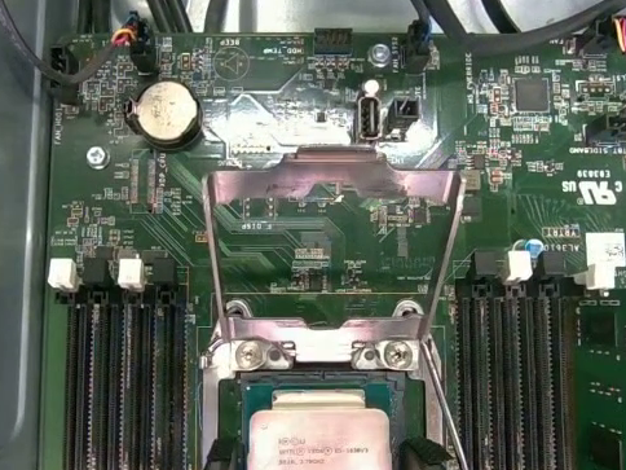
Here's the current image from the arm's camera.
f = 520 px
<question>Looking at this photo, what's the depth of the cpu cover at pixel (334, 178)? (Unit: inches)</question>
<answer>6.7 in or so.</answer>
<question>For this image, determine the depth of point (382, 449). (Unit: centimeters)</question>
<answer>Its depth is about 15.5 cm.</answer>
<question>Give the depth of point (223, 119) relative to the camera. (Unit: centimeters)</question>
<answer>Approximately 17.3 cm.</answer>
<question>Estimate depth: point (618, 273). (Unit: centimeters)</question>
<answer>Around 17.2 cm.</answer>
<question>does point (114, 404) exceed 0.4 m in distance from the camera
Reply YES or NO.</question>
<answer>NO</answer>
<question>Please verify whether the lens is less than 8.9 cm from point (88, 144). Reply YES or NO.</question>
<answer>NO</answer>
